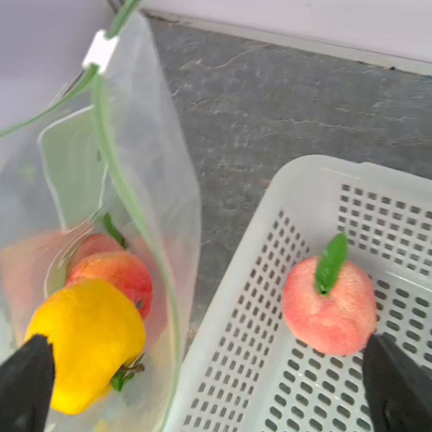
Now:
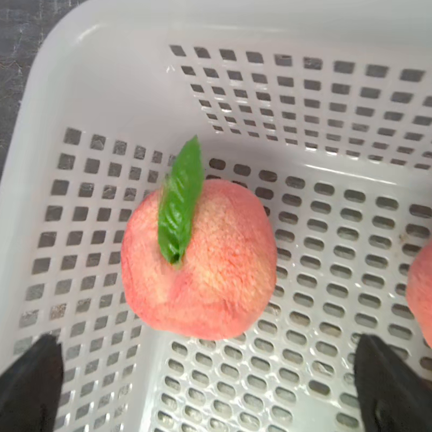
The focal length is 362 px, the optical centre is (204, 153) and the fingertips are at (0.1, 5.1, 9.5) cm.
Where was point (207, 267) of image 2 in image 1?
[344, 299]
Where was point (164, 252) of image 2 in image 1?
[317, 288]
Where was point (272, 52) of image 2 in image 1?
[396, 200]
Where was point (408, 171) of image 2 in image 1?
out of view
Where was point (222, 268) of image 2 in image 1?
[353, 302]
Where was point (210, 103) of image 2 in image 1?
[345, 220]
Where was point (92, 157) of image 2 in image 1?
[283, 228]
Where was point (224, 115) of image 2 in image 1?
[349, 229]
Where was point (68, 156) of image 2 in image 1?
[276, 223]
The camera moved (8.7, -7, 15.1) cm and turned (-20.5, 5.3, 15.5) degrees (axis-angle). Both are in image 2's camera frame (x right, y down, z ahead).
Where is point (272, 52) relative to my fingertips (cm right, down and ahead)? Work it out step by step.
Match in image 1: (396, 200)
Lens distortion: small
With the camera's turn undone = (396, 200) rotated by (20.5, -5.3, -15.5) degrees = (350, 22)
Disparity in x = 350 - 272 = 78 px
Pixels from centre = 350 - 204 = 146 px
Depth = (focal length * move right - pixels from centre * move ahead) / disparity = (362 * 8.7 - 146 * 15.1) / 78 = (3149.4 - 2204.6) / 78 = 944.8 / 78 = 12.1 cm
Right of the camera: about 2.3 cm
Down from the camera: about -3.2 cm
Offset = (right, down, depth) - fingertips = (2.3, -3.2, 12.1) - (0.1, 5.1, 9.5) = (2.2, -8.3, 2.6) cm
Between the fingers? no
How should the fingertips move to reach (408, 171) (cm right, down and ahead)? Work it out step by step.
Match in image 1: out of view, so can't triangulate
Depth: about 17.8 cm
Right of the camera = (x - centre x) * depth / focal length = (408 - 204) * 17.8 / 362 = 10.0 cm
Down from the camera = (y - centre y) * depth / focal length = (171 - 153) * 17.8 / 362 = 0.9 cm
Offset = (right, down, depth) - fingertips = (10.0, 0.9, 17.8) - (0.1, 5.1, 9.5) = (9.9, -4.2, 8.3) cm
Between the fingers? no
